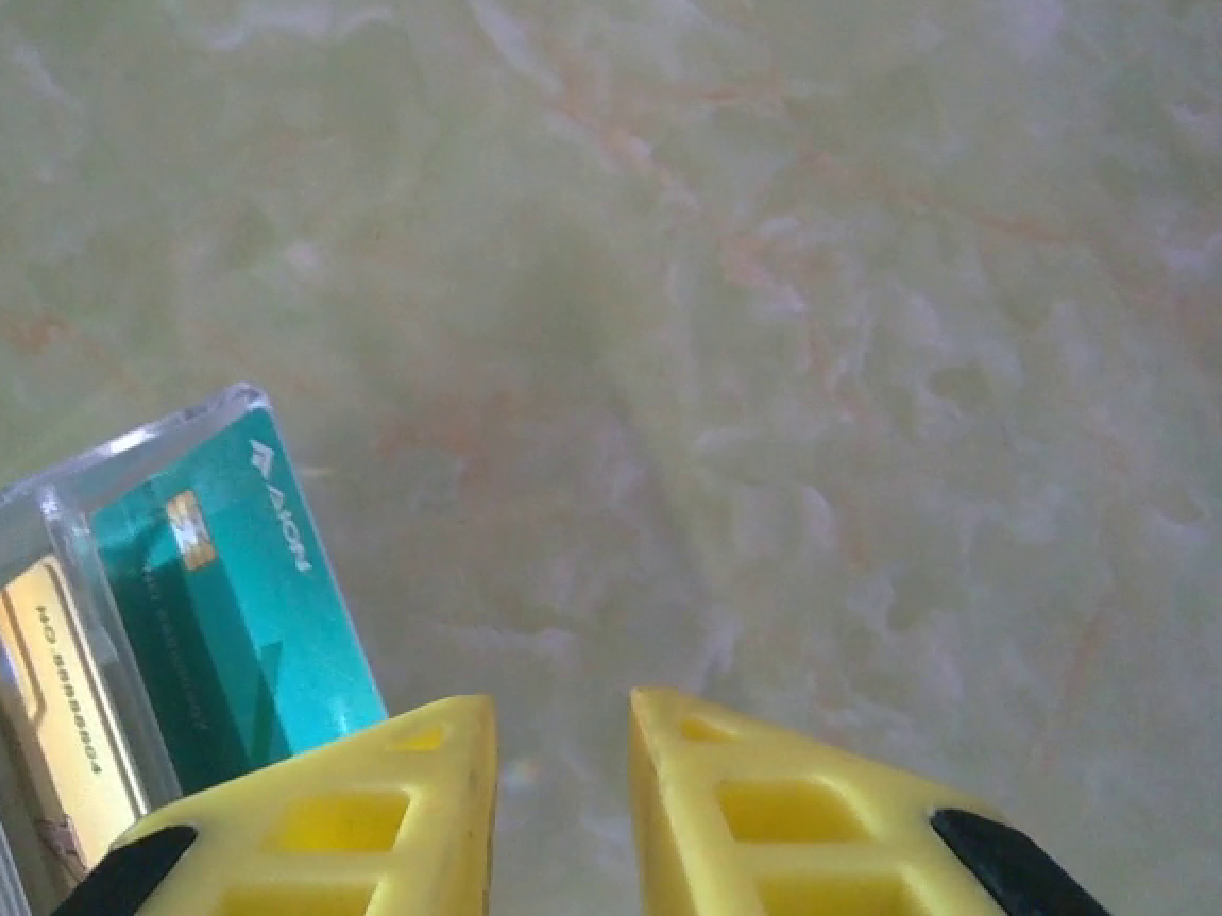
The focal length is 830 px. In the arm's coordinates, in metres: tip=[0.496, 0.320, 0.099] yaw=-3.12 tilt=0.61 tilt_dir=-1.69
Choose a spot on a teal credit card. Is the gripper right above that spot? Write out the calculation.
Teal credit card: at (251, 662)
Where the gripper would land: (525, 650)
Gap right in the image ≈ -0.042 m
Gap up in the image ≈ 0.006 m
Image right, in the arm's axes = (cos(yaw), sin(yaw)) = (cos(-3.12), sin(-3.12)) = (-1.000, -0.022)
Image up, in the arm's axes = (-sin(yaw), cos(yaw)) = (0.022, -1.000)
Move = gap right · image right + gap up · image up = -0.042 · (-1.000, -0.022) + 0.006 · (0.022, -1.000) = (0.042, -0.005) m
Target = tip + move = (0.496, 0.320) + (0.042, -0.005) = (0.538, 0.315) m
Length of the move = √(0.042² + (-0.005)²) = 0.042 m
Lined up (within 0.02 m)? 0.042 ≥ 0.02, so no
